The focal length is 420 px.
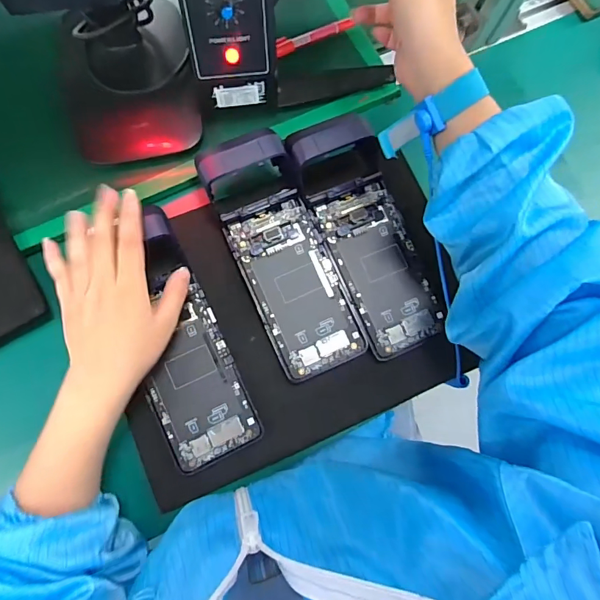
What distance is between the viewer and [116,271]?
310 mm

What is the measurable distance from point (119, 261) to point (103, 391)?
9.5cm

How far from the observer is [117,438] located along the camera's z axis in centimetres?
36.9

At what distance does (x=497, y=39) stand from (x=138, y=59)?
39.0 centimetres

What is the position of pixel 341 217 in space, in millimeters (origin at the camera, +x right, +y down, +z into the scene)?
(40, -78, 401)

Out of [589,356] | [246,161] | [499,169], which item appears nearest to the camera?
[589,356]

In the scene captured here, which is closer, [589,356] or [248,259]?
[589,356]

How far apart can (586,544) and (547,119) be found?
9.82 inches

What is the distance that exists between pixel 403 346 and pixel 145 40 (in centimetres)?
38.5

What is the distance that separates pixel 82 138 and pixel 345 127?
0.25 m

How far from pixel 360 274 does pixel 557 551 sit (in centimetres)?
26.1

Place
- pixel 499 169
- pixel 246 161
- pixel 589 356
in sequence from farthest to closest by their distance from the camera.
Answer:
pixel 246 161 → pixel 499 169 → pixel 589 356

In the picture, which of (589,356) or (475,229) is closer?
(589,356)

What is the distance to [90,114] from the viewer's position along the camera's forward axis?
39.9cm

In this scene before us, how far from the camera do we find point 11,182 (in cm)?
39.2

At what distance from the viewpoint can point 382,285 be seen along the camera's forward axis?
1.300ft

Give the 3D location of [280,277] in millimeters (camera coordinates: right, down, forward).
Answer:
(-18, -21, 392)

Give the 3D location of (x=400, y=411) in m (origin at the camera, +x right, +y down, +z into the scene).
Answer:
(0.134, 0.150, 0.565)

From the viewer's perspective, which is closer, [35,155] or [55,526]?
[55,526]

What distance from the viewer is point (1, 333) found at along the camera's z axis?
363 mm

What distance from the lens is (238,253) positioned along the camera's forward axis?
0.39m

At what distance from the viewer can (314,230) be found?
0.40 metres

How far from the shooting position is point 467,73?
29.1 centimetres
